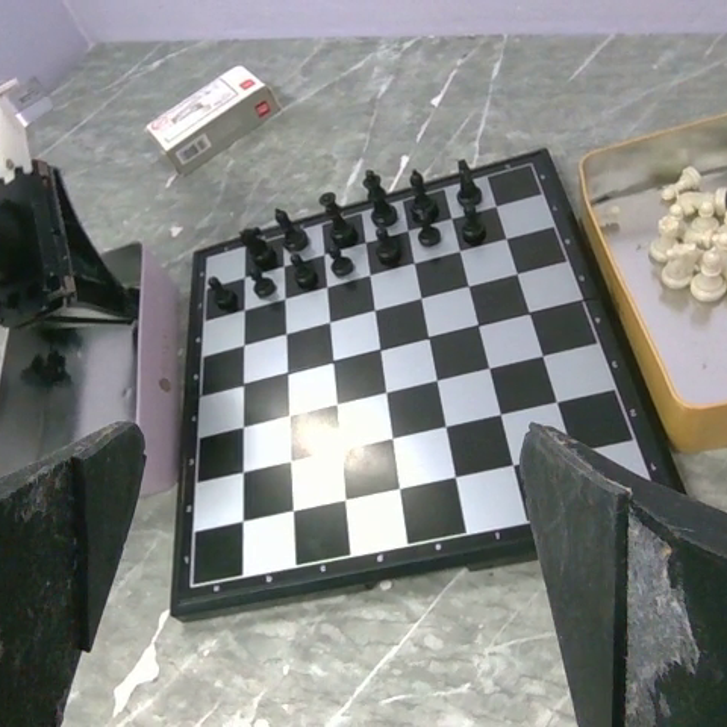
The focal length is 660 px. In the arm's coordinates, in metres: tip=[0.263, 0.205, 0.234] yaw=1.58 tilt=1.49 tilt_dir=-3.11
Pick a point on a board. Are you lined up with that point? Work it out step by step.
Board: pixel (377, 379)
Spot straight below the gripper: (475, 648)
Gap right in the picture ≈ -0.043 m
Gap up in the picture ≈ 0.154 m
Picture right, in the arm's axes = (cos(yaw), sin(yaw)) = (cos(1.58), sin(1.58)) = (-0.009, 1.000)
Picture up, in the arm's axes = (-sin(yaw), cos(yaw)) = (-1.000, -0.009)
Move = gap right × picture right + gap up × picture up = -0.043 × (-0.009, 1.000) + 0.154 × (-1.000, -0.009) = (-0.154, -0.044) m
New position = tip + move = (0.263, 0.205) + (-0.154, -0.044) = (0.109, 0.161) m
Distance to move = √((-0.154)² + (-0.044)²) = 0.160 m
Lined up (within 0.02 m)? 0.160 ≥ 0.02, so no
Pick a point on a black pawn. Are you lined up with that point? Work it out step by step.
Black pawn: pixel (305, 276)
Spot straight below the gripper: (475, 648)
Gap right in the picture ≈ -0.092 m
Gap up in the picture ≈ 0.246 m
Picture right, in the arm's axes = (cos(yaw), sin(yaw)) = (cos(1.58), sin(1.58)) = (-0.009, 1.000)
Picture up, in the arm's axes = (-sin(yaw), cos(yaw)) = (-1.000, -0.009)
Move = gap right × picture right + gap up × picture up = -0.092 × (-0.009, 1.000) + 0.246 × (-1.000, -0.009) = (-0.245, -0.094) m
New position = tip + move = (0.263, 0.205) + (-0.245, -0.094) = (0.018, 0.111) m
Distance to move = √((-0.245)² + (-0.094)²) = 0.262 m
Lined up (within 0.02 m)? 0.262 ≥ 0.02, so no
